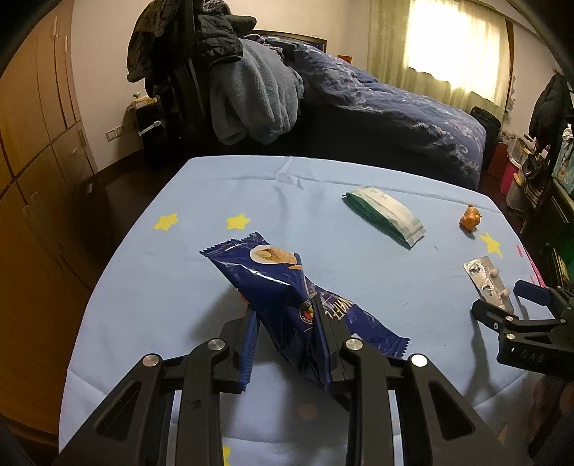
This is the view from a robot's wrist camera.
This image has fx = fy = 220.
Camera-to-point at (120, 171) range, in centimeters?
141.5 centimetres

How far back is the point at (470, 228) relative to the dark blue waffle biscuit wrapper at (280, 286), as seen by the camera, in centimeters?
10.0 centimetres

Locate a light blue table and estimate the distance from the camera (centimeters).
(180, 272), 16.5 centimetres

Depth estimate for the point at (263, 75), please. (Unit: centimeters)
46.5 centimetres

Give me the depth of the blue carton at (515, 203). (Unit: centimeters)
I don't see any blue carton in this image.

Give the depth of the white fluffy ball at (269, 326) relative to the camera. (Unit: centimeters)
I don't see a white fluffy ball.

